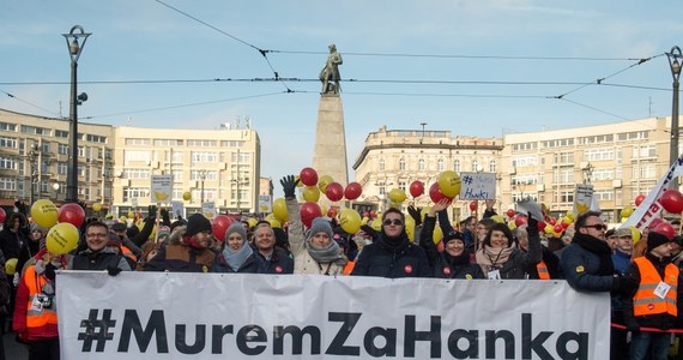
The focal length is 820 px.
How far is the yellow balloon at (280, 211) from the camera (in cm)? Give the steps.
Endpoints: (277, 198), (282, 222)
True span ≈ 33.8 cm
Span in the image = sqrt((282 - 277)^2 + (222 - 198)^2) = 25 px
Distance = focal length * true span / span in the image = 820 * 33.8 / 25 = 1108.6 cm
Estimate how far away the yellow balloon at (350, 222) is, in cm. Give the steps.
Endpoints: (350, 208), (350, 234)
True span ≈ 30.5 cm
Span in the image = 234 - 208 = 26 px
Distance = focal length * true span / span in the image = 820 * 30.5 / 26 = 961.9 cm
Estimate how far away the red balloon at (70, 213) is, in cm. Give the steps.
Endpoints: (58, 215), (85, 215)
True span ≈ 28.9 cm
Span in the image = 85 - 58 = 27 px
Distance = focal length * true span / span in the image = 820 * 28.9 / 27 = 877.7 cm
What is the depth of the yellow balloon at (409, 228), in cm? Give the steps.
Endpoints: (409, 215), (410, 241)
True span ≈ 31.5 cm
Span in the image = sqrt((410 - 409)^2 + (241 - 215)^2) = 26 px
Distance = focal length * true span / span in the image = 820 * 31.5 / 26 = 993.5 cm
